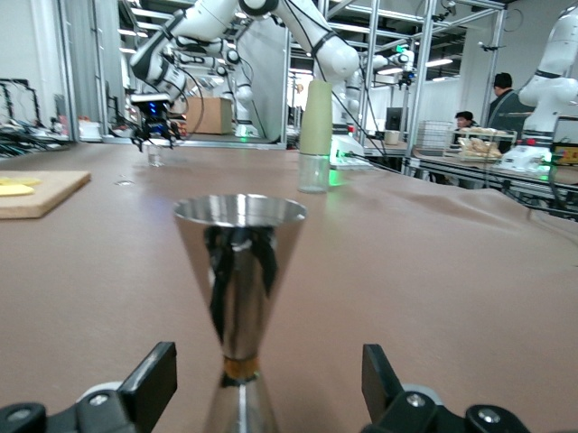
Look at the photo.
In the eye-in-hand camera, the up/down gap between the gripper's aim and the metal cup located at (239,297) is 1.6 inches up.
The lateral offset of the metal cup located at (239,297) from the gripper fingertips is 0.3 inches left.
